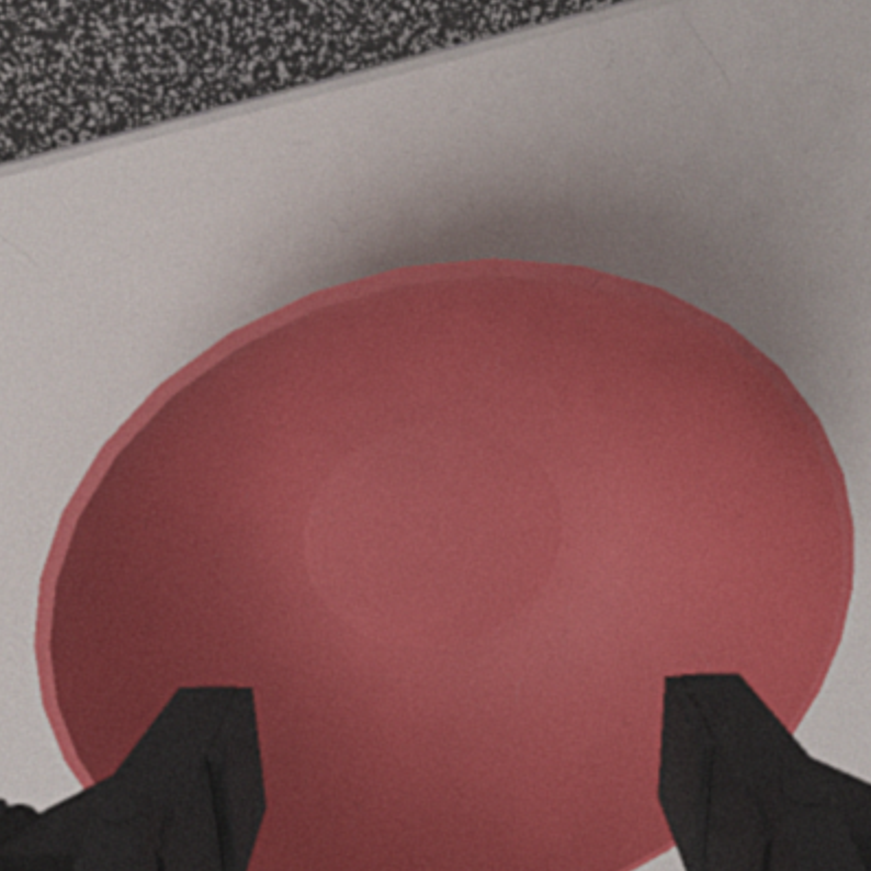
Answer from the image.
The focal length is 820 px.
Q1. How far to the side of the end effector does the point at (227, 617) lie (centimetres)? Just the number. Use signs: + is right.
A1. -6.2

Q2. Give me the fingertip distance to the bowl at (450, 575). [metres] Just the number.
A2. 0.121

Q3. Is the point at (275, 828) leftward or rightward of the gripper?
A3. left

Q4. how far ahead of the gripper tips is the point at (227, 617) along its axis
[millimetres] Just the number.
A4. 99

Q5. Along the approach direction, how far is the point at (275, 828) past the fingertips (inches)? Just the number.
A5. 3.3

